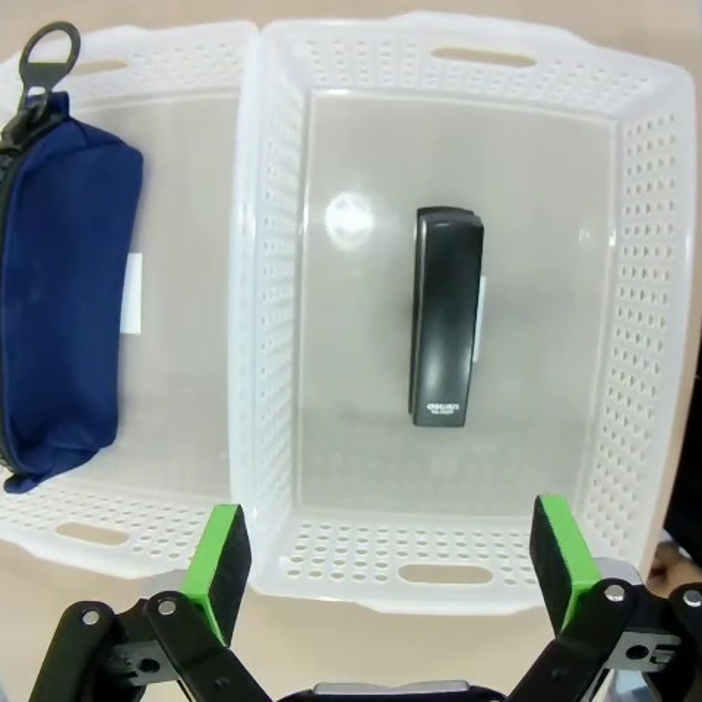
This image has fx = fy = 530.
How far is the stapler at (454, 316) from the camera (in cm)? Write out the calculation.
True size ≈ 3.1 cm
Opposite edges: (413, 315), (478, 318)
Apparent size = sqrt((478 - 413)^2 + (318 - 315)^2) = 65 px
Distance from the camera = focal length * true size / apparent size = 530 * 3.1 / 65 = 25.3 cm
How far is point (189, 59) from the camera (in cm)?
23.4
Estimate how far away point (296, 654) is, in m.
0.357
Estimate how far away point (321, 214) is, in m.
0.298
